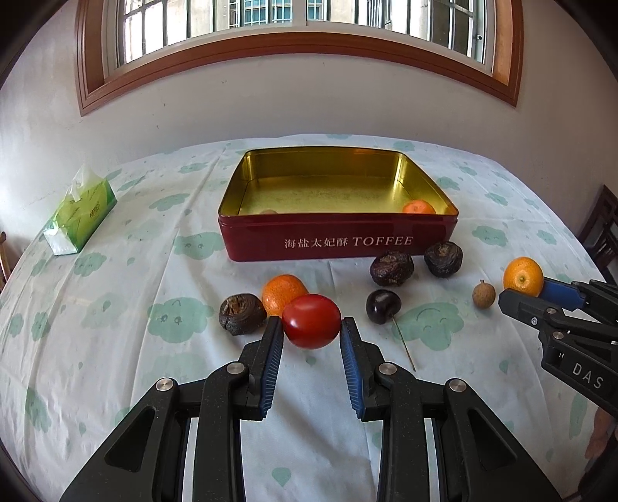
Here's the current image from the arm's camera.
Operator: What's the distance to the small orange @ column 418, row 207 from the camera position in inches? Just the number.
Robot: 9.3
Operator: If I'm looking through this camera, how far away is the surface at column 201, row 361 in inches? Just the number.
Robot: 5.9
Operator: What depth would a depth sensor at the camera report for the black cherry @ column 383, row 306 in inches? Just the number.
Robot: 6.6
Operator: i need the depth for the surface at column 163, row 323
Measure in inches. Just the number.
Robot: 6.7
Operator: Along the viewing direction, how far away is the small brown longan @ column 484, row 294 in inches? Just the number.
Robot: 6.9
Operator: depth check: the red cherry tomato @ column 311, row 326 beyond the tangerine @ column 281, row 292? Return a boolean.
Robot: False
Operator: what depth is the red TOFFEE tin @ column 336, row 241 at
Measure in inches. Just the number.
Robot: 8.4
